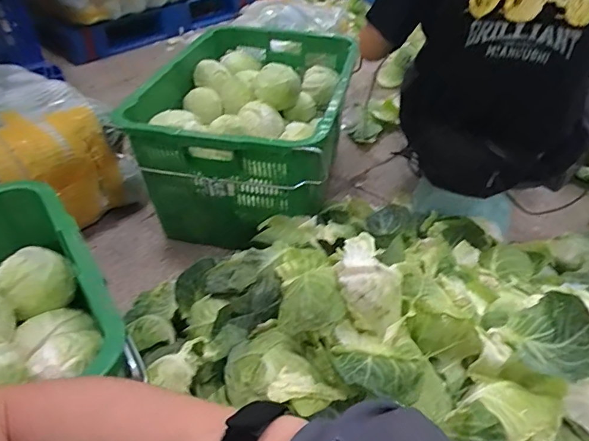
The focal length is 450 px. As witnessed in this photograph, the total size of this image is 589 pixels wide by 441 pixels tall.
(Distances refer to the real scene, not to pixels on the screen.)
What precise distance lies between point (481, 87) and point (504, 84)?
0.042 metres

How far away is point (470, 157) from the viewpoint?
39.06 inches

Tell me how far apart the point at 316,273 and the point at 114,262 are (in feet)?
2.380

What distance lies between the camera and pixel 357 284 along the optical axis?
24.17 inches

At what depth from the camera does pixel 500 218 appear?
1.113 meters

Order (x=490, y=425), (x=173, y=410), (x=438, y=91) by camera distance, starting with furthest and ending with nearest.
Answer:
(x=438, y=91)
(x=490, y=425)
(x=173, y=410)

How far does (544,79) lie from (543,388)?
0.586 meters

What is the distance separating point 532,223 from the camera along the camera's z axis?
1.243m

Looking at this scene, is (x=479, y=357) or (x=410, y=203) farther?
(x=410, y=203)

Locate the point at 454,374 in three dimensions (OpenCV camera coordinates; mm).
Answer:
(230, 221, 631)

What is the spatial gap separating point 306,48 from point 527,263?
972mm

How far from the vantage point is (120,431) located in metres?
0.277

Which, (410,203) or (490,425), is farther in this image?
(410,203)

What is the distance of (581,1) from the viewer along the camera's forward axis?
80.2cm

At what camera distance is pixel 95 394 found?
296 mm

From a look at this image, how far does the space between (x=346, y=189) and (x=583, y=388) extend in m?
0.874

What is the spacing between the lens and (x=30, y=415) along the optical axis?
28.7 centimetres

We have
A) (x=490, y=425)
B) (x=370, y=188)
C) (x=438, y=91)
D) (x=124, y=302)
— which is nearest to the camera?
(x=490, y=425)

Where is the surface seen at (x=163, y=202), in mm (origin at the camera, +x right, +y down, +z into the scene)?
(-323, -44, 1115)

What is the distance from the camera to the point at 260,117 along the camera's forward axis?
112.7cm

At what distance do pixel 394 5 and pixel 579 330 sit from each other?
0.796 metres

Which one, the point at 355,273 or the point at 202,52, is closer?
the point at 355,273

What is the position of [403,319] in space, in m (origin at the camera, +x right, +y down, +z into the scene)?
(0.155, 0.140, 0.626)
